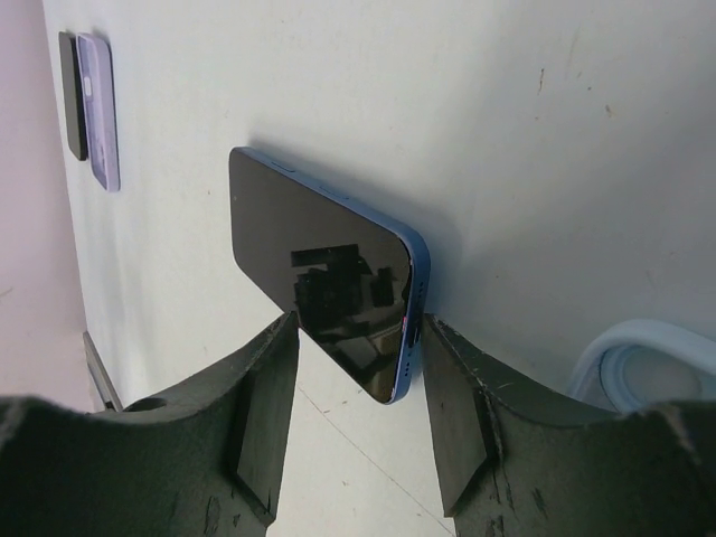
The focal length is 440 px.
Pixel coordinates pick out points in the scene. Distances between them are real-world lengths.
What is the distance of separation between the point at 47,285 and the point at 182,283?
659 mm

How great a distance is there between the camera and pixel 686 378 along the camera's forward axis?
98 mm

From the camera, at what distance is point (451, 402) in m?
0.097

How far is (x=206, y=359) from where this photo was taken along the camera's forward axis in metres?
0.349

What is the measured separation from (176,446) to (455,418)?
0.192 ft

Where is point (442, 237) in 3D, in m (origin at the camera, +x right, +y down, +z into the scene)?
(0.026, -0.011, 0.145)

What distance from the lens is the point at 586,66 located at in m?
0.103

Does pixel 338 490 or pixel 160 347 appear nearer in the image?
pixel 338 490

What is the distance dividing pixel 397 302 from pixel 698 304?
8.3cm

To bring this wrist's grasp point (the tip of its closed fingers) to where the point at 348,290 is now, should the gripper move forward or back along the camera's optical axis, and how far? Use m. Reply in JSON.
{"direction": "forward", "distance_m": 0.021}

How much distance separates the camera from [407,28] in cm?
14.0

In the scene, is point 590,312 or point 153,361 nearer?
point 590,312

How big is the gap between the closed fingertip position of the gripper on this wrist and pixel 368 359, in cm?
2.5

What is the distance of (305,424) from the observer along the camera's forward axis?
24.2cm

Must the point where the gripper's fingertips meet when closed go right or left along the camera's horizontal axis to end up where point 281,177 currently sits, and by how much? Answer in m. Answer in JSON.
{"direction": "left", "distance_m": 0.035}

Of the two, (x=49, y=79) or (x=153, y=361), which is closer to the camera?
(x=153, y=361)

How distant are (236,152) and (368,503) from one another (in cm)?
18.6

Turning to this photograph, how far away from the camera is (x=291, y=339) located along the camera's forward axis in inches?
5.17

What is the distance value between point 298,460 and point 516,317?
0.181m

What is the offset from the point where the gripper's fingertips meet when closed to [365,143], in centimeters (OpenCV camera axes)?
(0.2, -6.5, 1.6)

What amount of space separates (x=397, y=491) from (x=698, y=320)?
14.0 cm

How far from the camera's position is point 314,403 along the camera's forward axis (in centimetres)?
22.9

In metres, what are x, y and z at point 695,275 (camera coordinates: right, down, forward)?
(0.072, 0.001, 0.094)

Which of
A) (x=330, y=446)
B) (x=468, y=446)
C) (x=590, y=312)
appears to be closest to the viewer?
(x=468, y=446)

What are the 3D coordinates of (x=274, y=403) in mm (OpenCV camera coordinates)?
(-22, 32, 106)

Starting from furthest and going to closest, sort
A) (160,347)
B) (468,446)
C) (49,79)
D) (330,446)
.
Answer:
(49,79) → (160,347) → (330,446) → (468,446)

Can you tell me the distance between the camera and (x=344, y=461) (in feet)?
0.715
